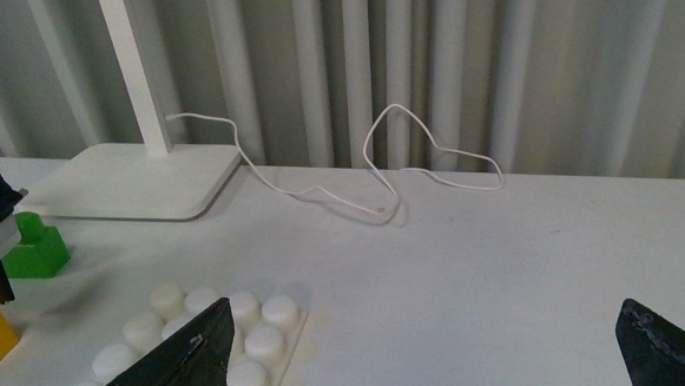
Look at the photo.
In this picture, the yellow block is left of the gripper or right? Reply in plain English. The yellow block lies to the gripper's left.
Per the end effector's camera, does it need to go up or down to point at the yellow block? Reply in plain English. In the camera picture, the vertical way to aim at the yellow block is down.
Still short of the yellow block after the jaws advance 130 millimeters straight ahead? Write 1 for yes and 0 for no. 1
